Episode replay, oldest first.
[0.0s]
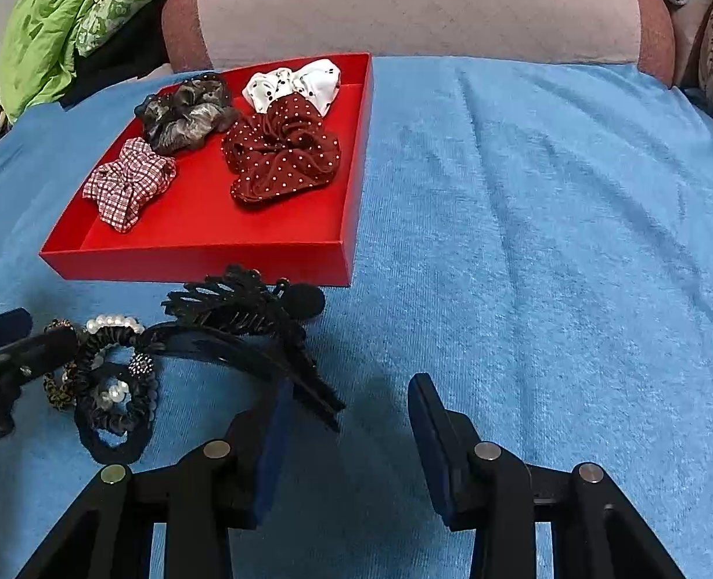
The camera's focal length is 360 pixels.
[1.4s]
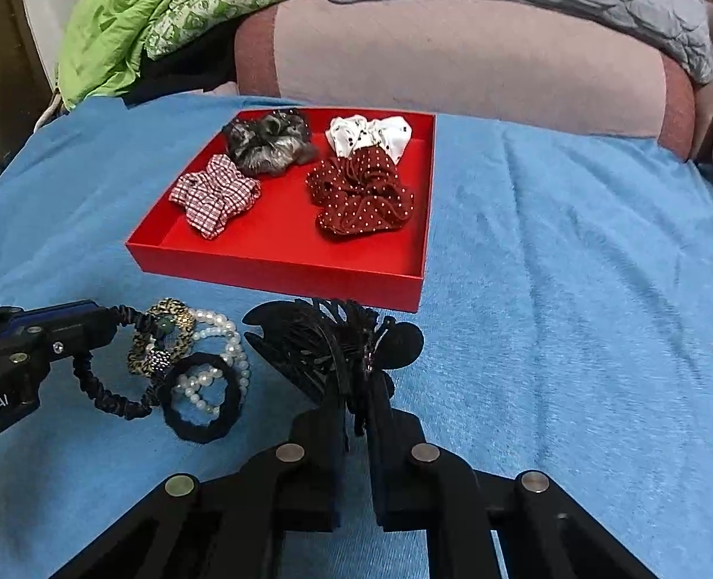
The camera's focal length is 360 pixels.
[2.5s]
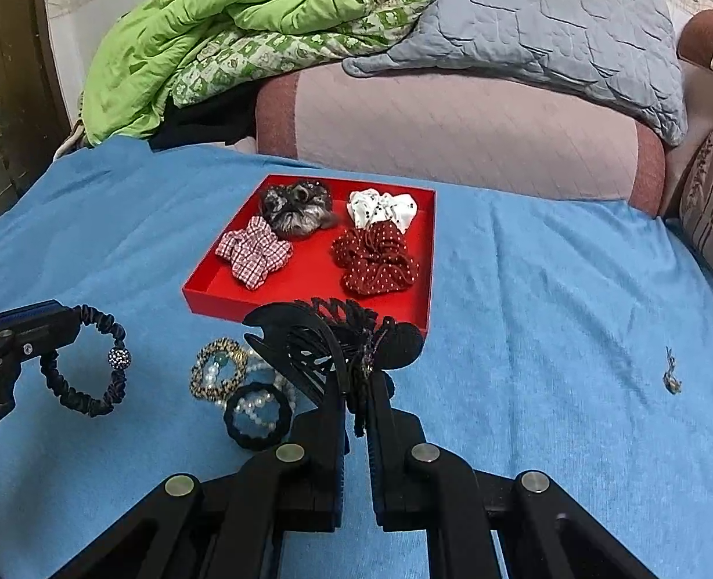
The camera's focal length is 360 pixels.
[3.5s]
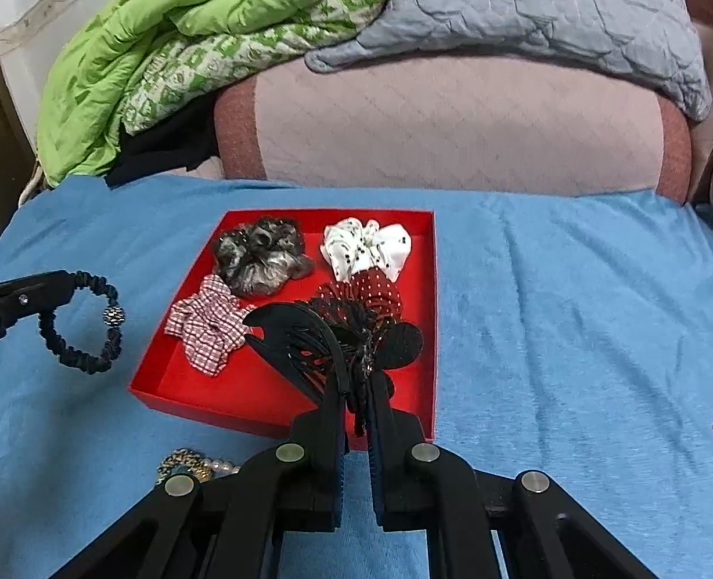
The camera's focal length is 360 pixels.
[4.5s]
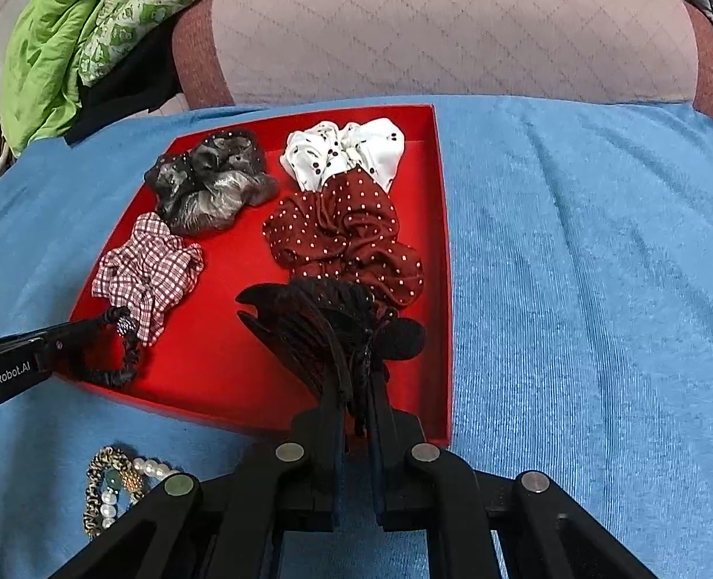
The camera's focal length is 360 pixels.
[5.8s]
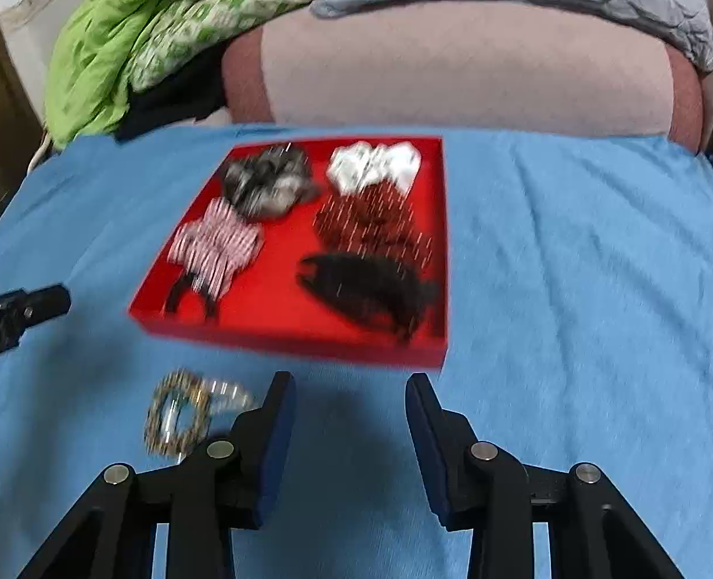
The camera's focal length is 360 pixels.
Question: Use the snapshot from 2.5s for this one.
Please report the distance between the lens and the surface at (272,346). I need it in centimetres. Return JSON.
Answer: {"result_cm": 16.2}

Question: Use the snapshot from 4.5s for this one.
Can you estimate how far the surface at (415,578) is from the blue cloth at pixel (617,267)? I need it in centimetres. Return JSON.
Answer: {"result_cm": 20.5}

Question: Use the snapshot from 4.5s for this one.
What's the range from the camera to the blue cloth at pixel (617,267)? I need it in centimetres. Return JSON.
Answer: {"result_cm": 18.0}

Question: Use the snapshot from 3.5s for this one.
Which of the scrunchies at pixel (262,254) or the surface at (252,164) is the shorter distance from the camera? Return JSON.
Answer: {"result": "scrunchies at pixel (262,254)"}

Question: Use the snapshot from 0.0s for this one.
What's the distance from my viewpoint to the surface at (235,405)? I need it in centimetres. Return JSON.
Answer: {"result_cm": 15.7}

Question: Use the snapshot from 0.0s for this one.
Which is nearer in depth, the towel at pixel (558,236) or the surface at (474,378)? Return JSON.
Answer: {"result": "surface at (474,378)"}

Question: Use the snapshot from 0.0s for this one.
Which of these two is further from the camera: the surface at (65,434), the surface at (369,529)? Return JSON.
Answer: {"result": "surface at (65,434)"}

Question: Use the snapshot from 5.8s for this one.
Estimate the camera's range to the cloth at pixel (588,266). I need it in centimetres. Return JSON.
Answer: {"result_cm": 25.1}

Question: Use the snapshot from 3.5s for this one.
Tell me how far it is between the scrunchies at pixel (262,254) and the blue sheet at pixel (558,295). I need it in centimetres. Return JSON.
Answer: {"result_cm": 28.8}

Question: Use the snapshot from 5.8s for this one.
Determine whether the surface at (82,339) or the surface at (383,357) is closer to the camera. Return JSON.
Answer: {"result": "surface at (383,357)"}

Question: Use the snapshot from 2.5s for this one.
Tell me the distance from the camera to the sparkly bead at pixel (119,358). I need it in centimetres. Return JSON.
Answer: {"result_cm": 15.3}

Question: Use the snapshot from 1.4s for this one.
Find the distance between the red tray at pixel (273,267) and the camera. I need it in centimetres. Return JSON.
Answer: {"result_cm": 22.9}

